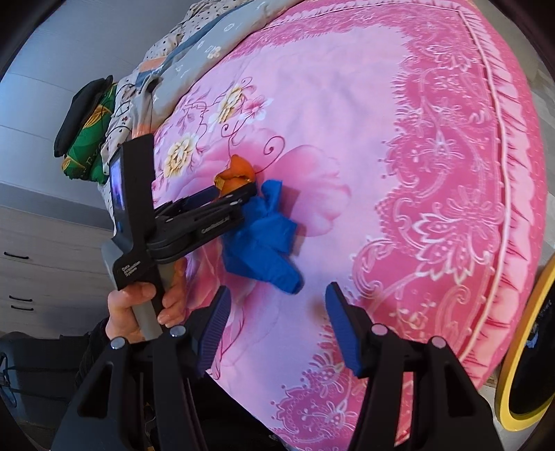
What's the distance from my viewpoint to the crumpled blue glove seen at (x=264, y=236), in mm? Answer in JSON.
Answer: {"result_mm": 196}
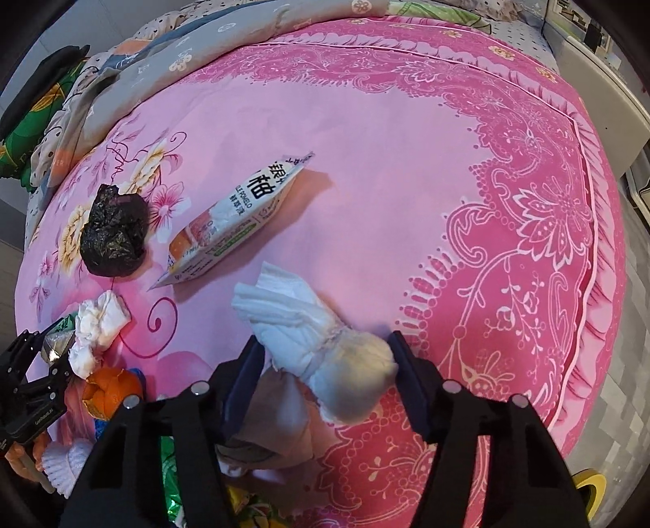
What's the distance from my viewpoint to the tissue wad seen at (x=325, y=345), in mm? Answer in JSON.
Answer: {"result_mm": 95}
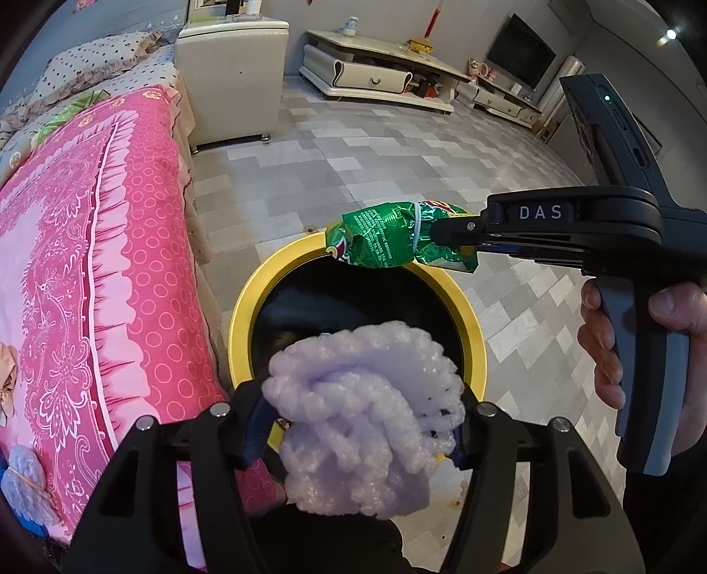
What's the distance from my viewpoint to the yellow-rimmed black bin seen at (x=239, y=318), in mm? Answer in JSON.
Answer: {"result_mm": 228}
